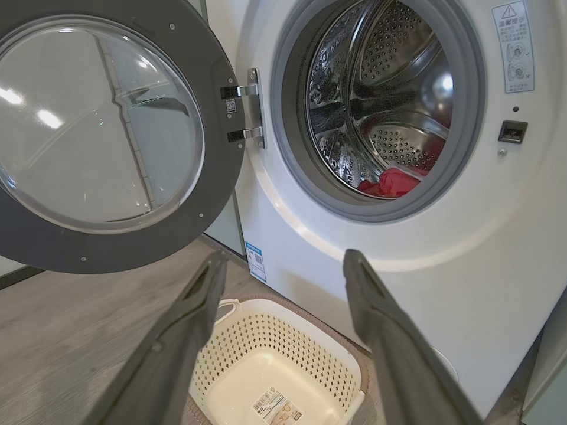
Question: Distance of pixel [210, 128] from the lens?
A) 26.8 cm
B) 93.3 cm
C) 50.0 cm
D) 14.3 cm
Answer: C)

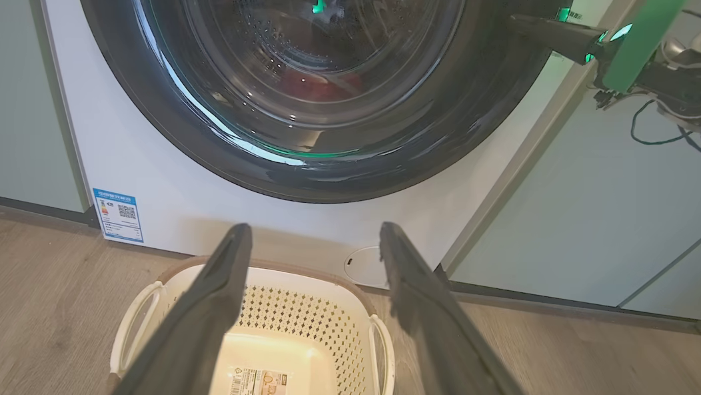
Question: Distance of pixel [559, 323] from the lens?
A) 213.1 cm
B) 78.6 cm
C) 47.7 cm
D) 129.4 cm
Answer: B)

